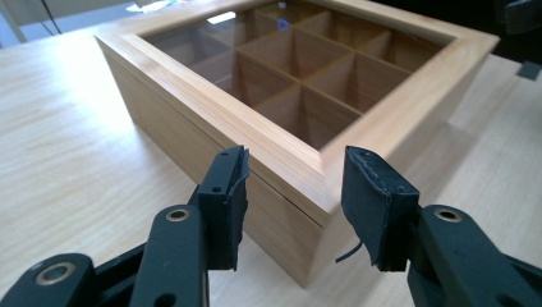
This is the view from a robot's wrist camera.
[request] Which is closer to the camera if you compare point [238, 134] and point [157, 188]?
[reply] Point [238, 134].
[request] What's the range from the camera to point [86, 278]? I need it in cm. No need to be exact. Spell it out.
[reply] Five centimetres.
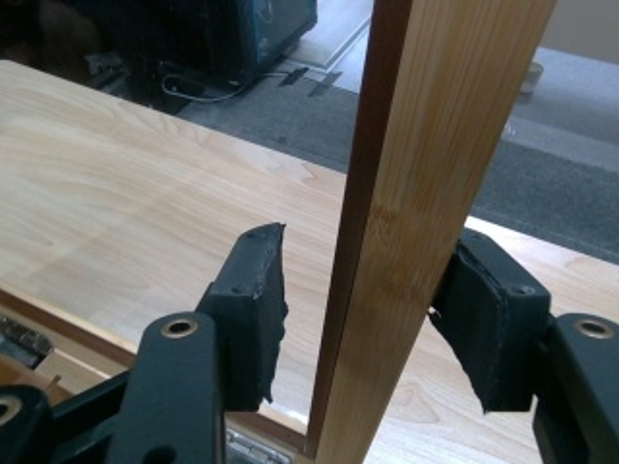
[request] Which is closer to the camera if you compare point [337, 161] and point [51, 250]?
[reply] Point [51, 250].
[request] What's the range from the camera to point [78, 376]? I need it in cm. No need to be exact. Spell it out.
[reply] Twenty-one centimetres.
